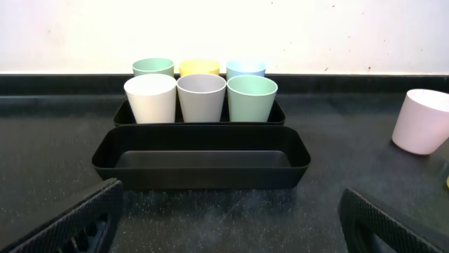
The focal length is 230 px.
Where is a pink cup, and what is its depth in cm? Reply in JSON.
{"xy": [423, 121], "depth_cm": 33.9}
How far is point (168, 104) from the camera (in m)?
0.351
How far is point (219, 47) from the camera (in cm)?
52.5
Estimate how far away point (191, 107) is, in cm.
34.9
